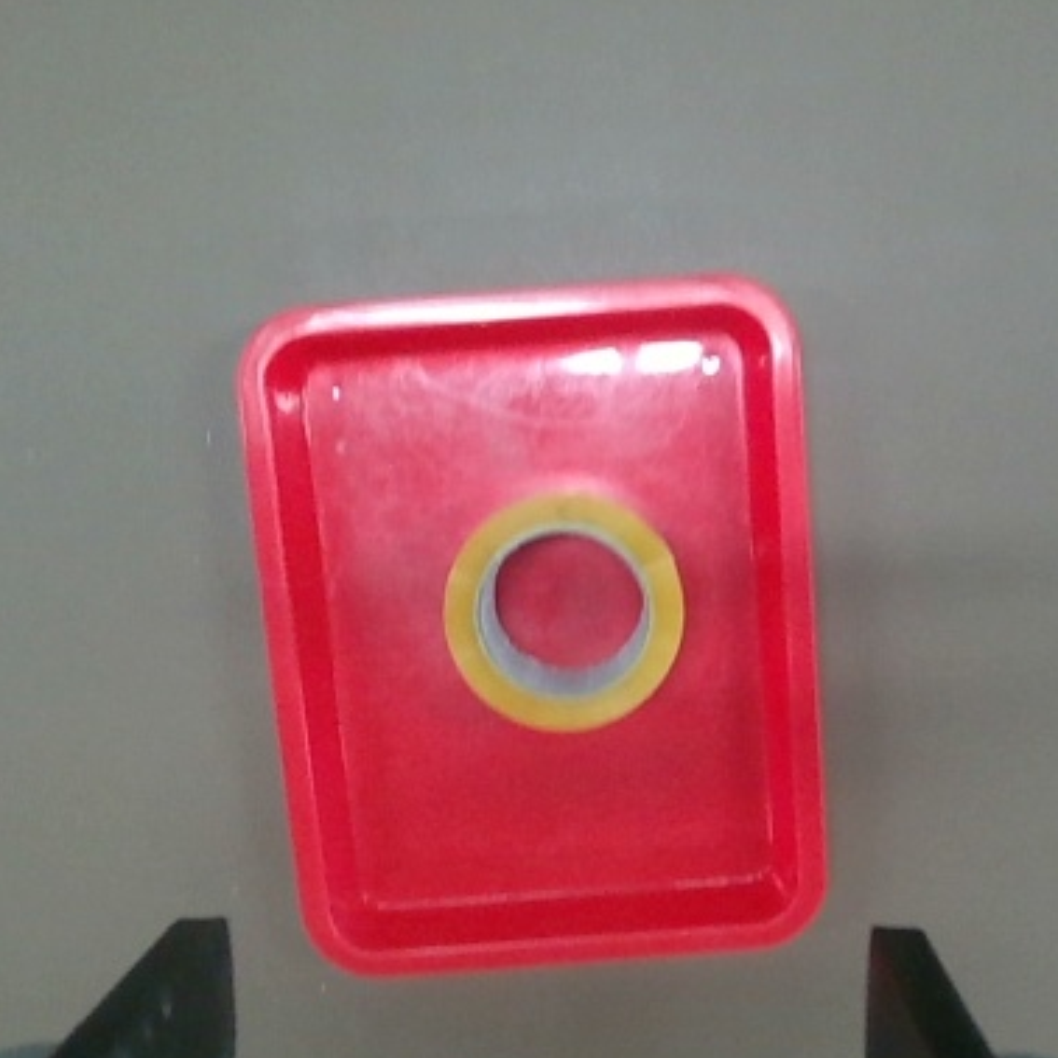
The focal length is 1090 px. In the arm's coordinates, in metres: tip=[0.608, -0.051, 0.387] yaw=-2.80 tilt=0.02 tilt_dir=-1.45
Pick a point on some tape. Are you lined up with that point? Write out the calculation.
Tape: pixel (547, 695)
Going straight down, the gripper lands at: (599, 601)
Gap right in the picture: about -0.024 m
Gap up in the picture: about -0.039 m
Picture right, in the arm's axes = (cos(yaw), sin(yaw)) = (cos(-2.80), sin(-2.80)) = (-0.942, -0.335)
Picture up, in the arm's axes = (-sin(yaw), cos(yaw)) = (0.335, -0.942)
Move = gap right * picture right + gap up * picture up = -0.024 * (-0.942, -0.335) + (-0.039) * (0.335, -0.942) = (0.010, 0.045) m
New position = tip + move = (0.608, -0.051) + (0.010, 0.045) = (0.618, -0.006) m
Length of the move = sqrt(0.010^2 + 0.045^2) = 0.046 m
Lined up (within 0.02 m)? 0.046 >= 0.02, so no
